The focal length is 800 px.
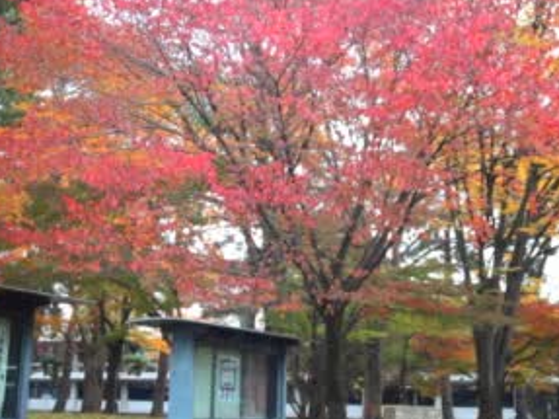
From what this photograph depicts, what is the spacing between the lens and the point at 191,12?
43.5 ft

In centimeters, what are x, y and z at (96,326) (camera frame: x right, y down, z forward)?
(-695, 444, 3060)

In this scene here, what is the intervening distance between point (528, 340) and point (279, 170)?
61.8 feet

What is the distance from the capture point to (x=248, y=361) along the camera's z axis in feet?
44.8

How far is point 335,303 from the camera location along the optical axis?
16065mm

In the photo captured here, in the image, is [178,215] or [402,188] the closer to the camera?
[402,188]

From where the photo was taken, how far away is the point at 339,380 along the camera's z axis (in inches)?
642

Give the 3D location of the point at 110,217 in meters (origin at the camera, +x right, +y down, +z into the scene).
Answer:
(-3.23, 0.15, 15.37)

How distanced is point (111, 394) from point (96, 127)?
776 inches

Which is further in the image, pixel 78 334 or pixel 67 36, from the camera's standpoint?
pixel 78 334

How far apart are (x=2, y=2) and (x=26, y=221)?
15.2 feet

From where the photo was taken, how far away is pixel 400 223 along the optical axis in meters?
14.3

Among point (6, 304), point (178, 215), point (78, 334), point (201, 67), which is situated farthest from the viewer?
point (78, 334)

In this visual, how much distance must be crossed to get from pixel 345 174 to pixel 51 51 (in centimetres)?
554

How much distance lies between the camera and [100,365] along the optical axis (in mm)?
30017

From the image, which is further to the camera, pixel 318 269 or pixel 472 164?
pixel 472 164

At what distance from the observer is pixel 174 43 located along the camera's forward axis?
543 inches

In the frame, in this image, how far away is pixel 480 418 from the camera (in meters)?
23.5

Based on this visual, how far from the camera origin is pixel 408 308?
19.8 metres

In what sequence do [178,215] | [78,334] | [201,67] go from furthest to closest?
[78,334] → [178,215] → [201,67]

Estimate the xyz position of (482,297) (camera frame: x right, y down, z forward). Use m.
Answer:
(5.04, 2.18, 19.94)

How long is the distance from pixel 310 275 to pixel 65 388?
69.5 feet

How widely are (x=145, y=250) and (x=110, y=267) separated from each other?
2398 millimetres
